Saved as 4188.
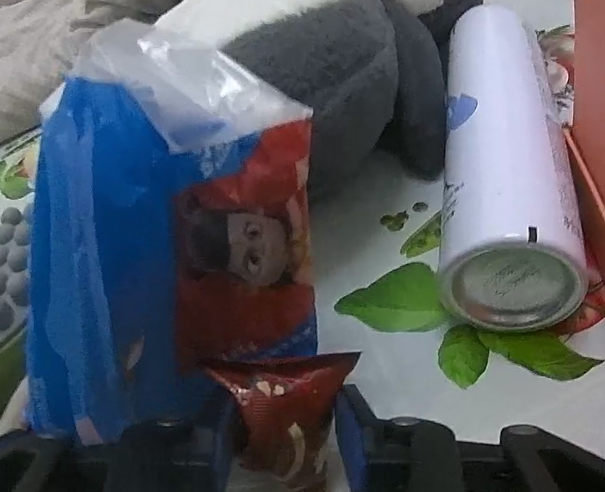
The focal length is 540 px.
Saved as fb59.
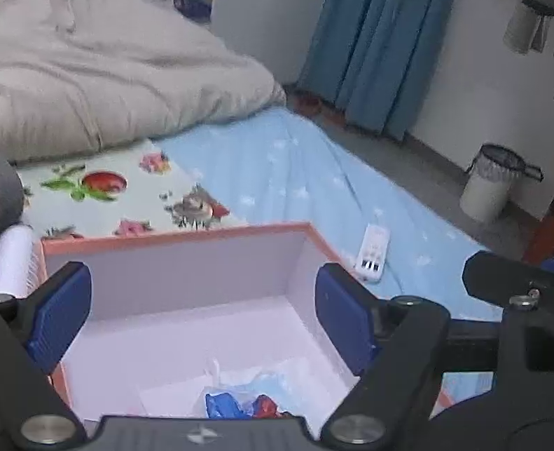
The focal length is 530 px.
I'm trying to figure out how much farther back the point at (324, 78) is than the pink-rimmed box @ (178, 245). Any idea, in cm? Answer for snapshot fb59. 208.0 cm
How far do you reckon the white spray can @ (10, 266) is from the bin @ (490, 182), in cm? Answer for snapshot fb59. 198.5 cm
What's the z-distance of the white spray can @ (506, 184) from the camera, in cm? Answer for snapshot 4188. 19.3 cm
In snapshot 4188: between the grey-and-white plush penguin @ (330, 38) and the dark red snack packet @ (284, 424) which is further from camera The grey-and-white plush penguin
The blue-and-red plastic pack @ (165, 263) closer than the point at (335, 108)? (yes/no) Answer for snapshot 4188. Yes
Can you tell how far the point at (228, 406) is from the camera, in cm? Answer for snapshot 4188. 13.1 cm
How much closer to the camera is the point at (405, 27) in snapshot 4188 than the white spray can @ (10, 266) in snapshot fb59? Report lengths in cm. 24.0 cm
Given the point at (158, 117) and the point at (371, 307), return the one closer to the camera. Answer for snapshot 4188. The point at (158, 117)
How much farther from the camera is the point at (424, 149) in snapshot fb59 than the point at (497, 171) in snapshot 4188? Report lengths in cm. 233.8 cm
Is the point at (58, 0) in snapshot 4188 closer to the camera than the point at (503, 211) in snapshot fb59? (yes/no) Yes
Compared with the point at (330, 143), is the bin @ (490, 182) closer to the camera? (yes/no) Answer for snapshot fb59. No
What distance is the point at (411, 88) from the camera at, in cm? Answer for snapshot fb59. 239.2 cm
